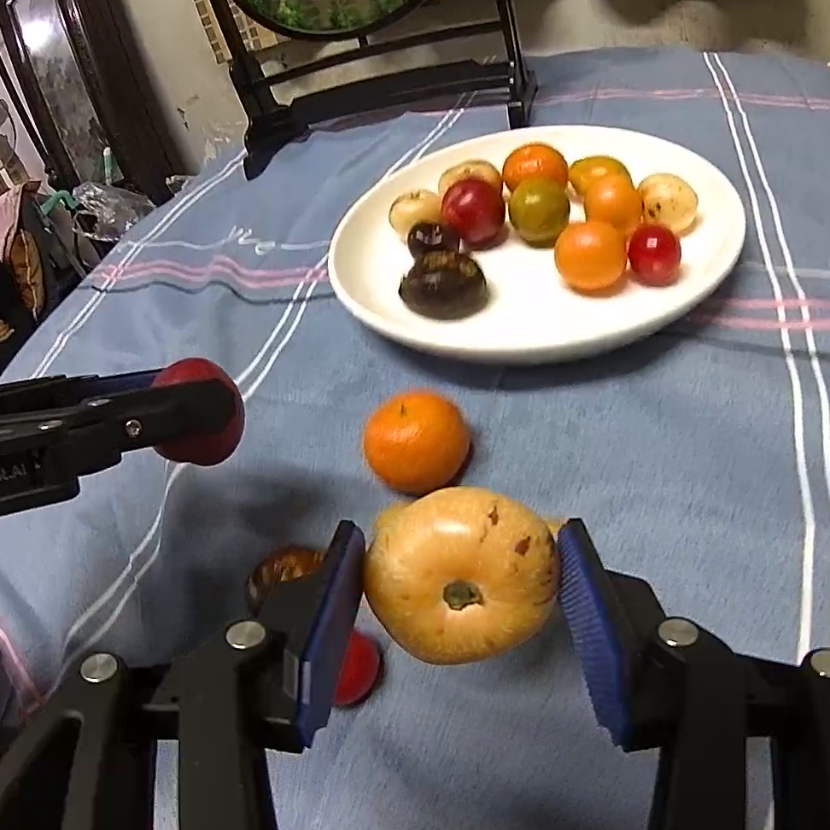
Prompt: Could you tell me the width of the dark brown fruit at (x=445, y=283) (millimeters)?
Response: about 47 millimeters

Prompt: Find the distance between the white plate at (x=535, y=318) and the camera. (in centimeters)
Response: about 27.4 centimeters

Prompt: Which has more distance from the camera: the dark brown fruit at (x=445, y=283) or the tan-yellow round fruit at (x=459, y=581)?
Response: the dark brown fruit

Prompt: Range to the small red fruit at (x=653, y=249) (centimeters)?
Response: about 25.2 centimeters

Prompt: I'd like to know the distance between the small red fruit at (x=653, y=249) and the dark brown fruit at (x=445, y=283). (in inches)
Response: about 4.4 inches

